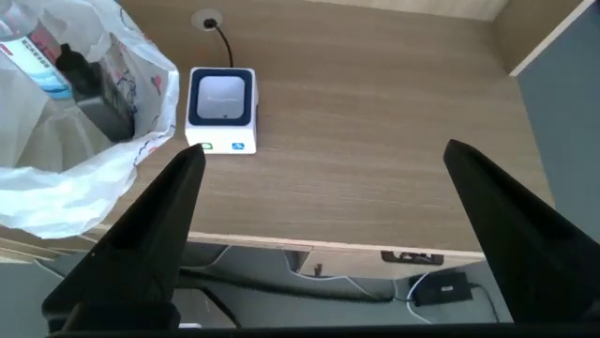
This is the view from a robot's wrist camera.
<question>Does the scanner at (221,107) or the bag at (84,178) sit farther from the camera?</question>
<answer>scanner</answer>
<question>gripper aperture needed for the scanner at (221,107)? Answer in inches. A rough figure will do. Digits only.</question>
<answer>4</answer>
